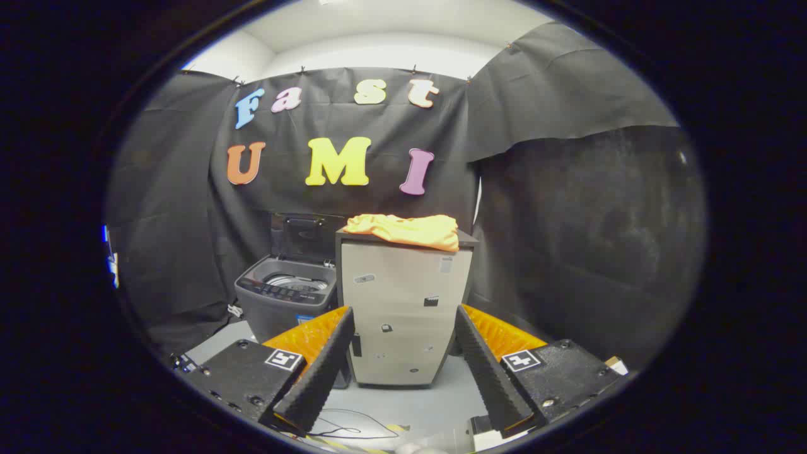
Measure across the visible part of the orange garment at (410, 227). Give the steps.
Real span ~ 30.2 cm
Edges: (351, 218), (457, 235)
Apparent span = sqrt((457 - 351)**2 + (235 - 218)**2) = 107 px
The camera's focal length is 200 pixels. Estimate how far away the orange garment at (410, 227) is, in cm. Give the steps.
Distance = focal length * real span / apparent span = 200 * 30.2 / 107 = 56.4 cm
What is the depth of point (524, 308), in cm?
69.1
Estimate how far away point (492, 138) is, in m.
0.750
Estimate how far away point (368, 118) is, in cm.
99.6
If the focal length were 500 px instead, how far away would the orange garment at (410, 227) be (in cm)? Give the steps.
Distance = focal length * real span / apparent span = 500 * 30.2 / 107 = 141.1 cm
